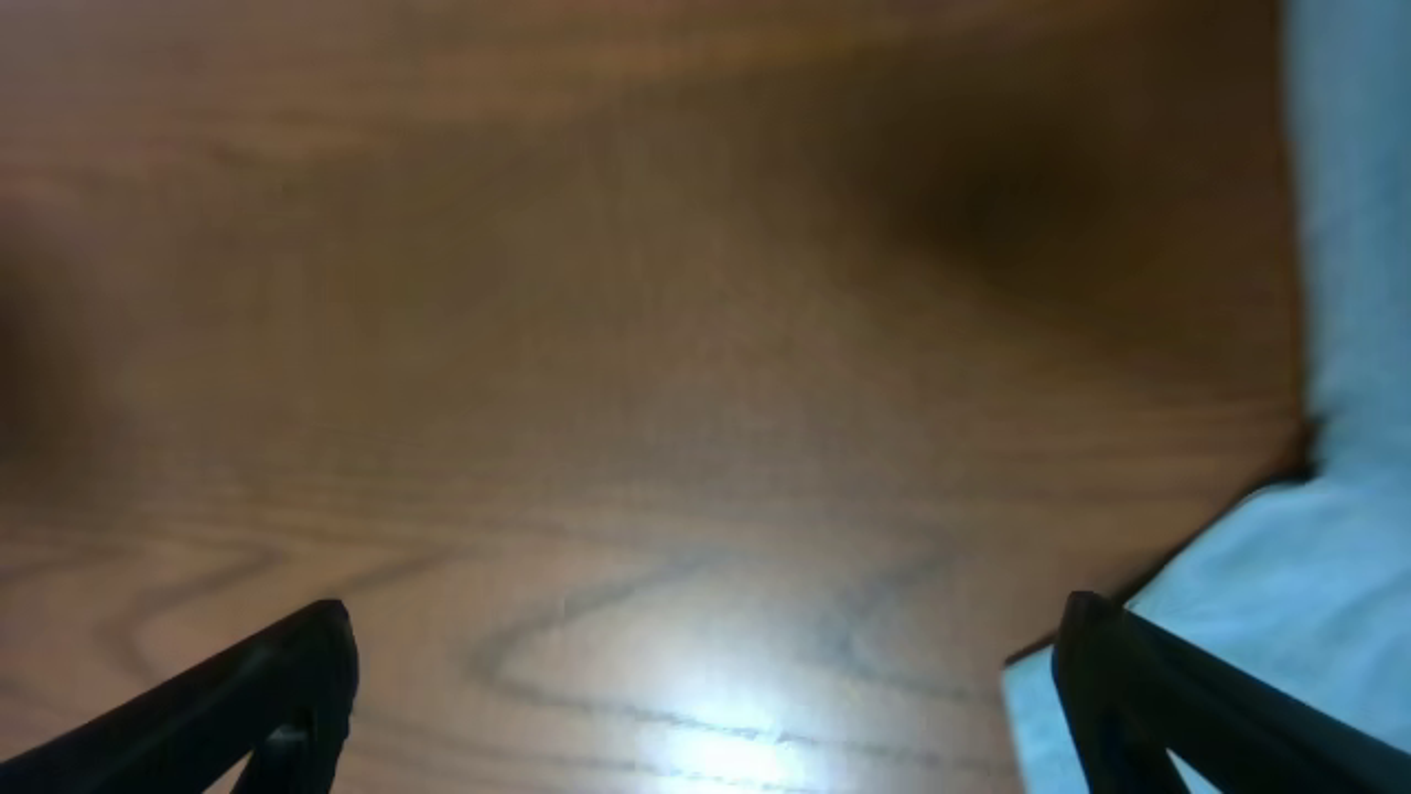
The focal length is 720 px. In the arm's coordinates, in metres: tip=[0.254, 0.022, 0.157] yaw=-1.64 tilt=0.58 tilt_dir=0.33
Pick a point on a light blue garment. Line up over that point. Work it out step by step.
Light blue garment: at (1286, 592)
Going straight down, the gripper lands at: (815, 538)
Offset right in the image ≈ 0.143 m
Offset up in the image ≈ -0.011 m
Image right, in the arm's axes = (cos(yaw), sin(yaw)) = (cos(-1.64), sin(-1.64)) = (-0.069, -0.998)
Image up, in the arm's axes = (-sin(yaw), cos(yaw)) = (0.998, -0.069)
Move = offset right × image right + offset up × image up = 0.143 × (-0.069, -0.998) + (-0.011) × (0.998, -0.069) = (-0.021, -0.142) m
Target = tip + move = (0.254, 0.022) + (-0.021, -0.142) = (0.233, -0.120) m
Distance to move = √((-0.021)² + (-0.142)²) = 0.144 m
Already lined up (within 0.02 m)? 0.144 ≥ 0.02, so no
